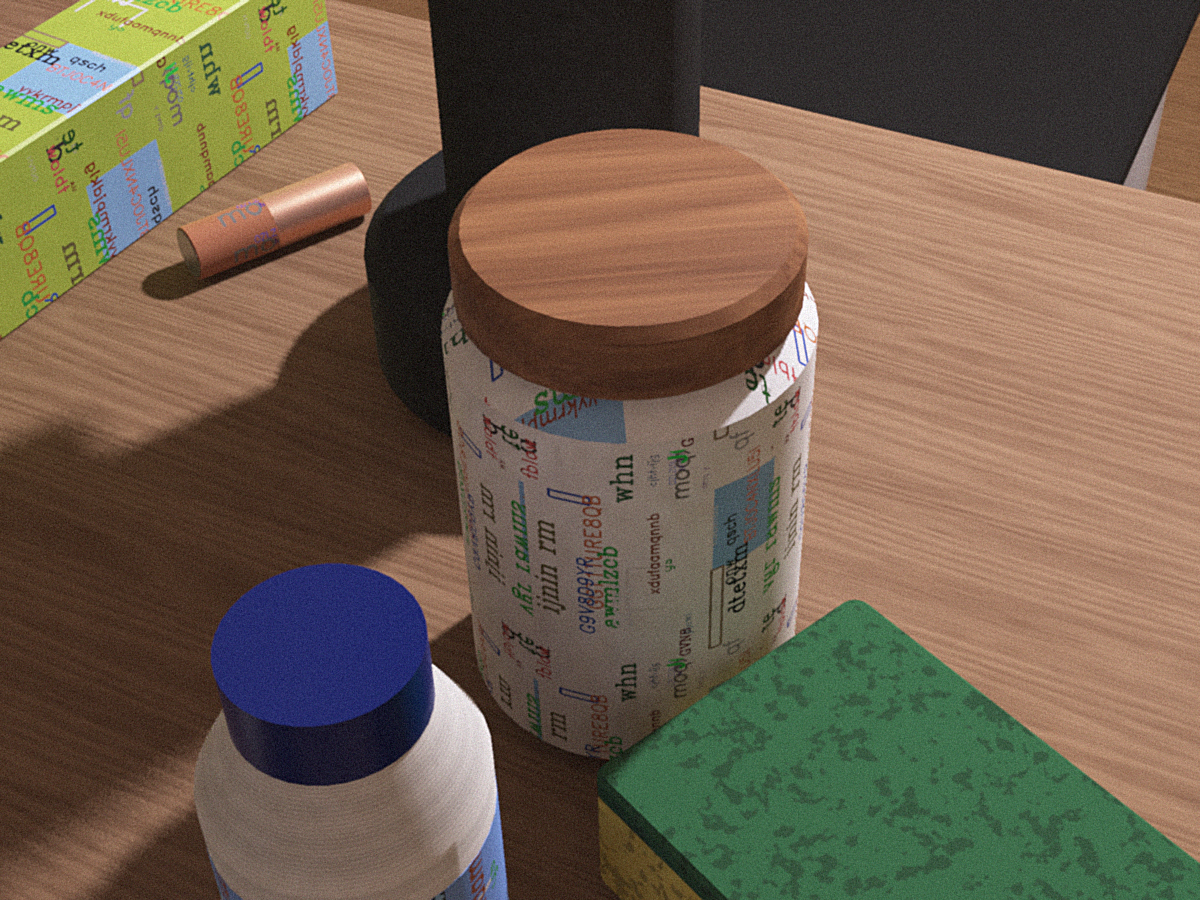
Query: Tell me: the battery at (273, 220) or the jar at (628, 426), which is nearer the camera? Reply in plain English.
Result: Looks like the jar.
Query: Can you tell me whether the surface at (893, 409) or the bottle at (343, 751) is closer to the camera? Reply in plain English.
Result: The bottle at (343, 751) is closest.
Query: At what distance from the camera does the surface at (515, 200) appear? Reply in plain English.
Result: Roughly 29.7cm from the viewpoint.
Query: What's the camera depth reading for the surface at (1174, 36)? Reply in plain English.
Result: The surface at (1174, 36) sits about 133.2cm away.
